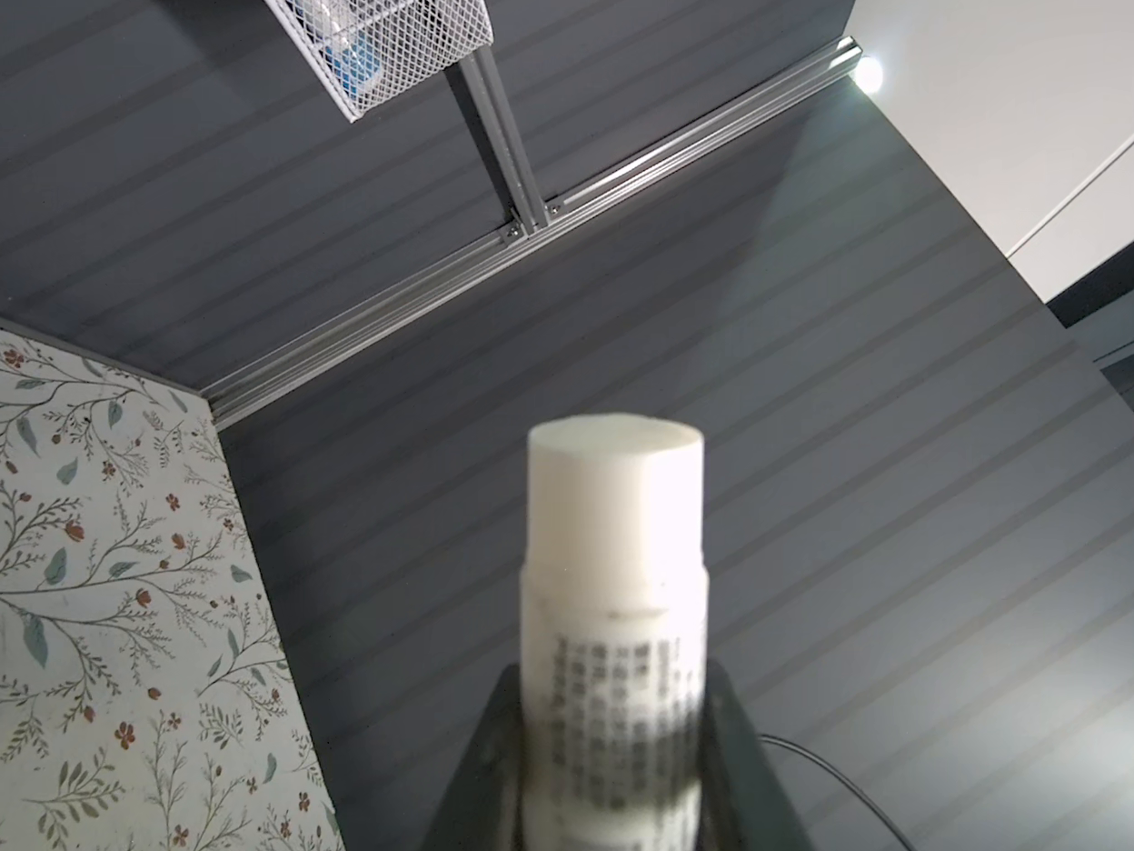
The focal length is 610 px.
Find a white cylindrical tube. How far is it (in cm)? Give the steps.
Position in the image: (611, 627)
Edges: (521, 654), (704, 654)
Span in pixels = 704 - 521 = 183 px
True span: about 2.3 cm
Depth = focal length * true span / span in pixels = 610 * 2.3 / 183 = 7.7 cm
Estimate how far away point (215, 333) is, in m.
0.69
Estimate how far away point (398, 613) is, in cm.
69.0
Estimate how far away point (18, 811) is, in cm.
35.7
